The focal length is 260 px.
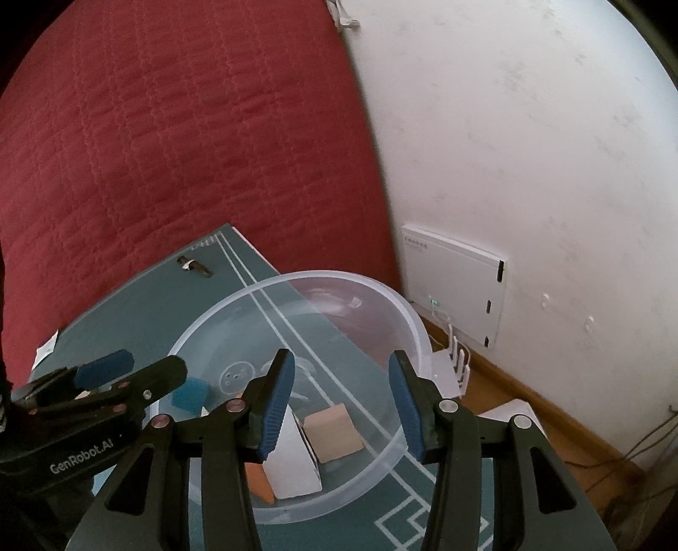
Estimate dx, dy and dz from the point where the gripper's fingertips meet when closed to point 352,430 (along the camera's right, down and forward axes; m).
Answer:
(0.007, 0.051, 0.016)

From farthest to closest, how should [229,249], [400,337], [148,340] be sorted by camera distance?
1. [229,249]
2. [148,340]
3. [400,337]

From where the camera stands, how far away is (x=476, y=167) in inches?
20.41

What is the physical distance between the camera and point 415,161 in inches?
26.69

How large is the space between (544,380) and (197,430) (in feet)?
2.846

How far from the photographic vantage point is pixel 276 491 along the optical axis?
0.112 m

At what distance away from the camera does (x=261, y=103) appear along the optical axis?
1.774 ft

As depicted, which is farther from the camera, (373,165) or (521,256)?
(373,165)

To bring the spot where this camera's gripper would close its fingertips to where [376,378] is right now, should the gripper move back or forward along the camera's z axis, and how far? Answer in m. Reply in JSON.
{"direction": "forward", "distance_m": 0.057}

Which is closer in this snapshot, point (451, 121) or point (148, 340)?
point (148, 340)

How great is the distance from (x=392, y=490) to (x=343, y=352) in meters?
0.120

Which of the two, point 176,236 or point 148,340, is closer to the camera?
point 148,340

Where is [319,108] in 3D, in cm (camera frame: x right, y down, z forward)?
(-5.6, -51.7, 62.7)

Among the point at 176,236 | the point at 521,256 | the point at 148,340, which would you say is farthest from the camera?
the point at 176,236

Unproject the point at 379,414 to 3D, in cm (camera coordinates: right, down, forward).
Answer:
(2.8, 8.5, 16.1)

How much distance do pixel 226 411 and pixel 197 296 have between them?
337 millimetres

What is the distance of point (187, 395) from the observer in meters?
0.180

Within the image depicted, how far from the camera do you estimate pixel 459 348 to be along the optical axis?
87.6 centimetres

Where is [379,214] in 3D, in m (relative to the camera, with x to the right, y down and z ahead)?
(0.139, -0.254, 0.872)

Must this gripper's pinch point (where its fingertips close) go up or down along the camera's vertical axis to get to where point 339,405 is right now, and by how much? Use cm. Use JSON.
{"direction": "down", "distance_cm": 4.2}

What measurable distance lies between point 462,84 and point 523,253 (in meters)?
0.428

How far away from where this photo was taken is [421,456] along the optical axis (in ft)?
0.206

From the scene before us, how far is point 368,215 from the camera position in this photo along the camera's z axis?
0.851 meters

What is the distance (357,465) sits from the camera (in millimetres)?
134

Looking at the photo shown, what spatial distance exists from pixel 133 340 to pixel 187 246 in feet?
1.109

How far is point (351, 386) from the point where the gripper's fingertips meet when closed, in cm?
6.8

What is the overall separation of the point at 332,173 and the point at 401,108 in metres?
0.287
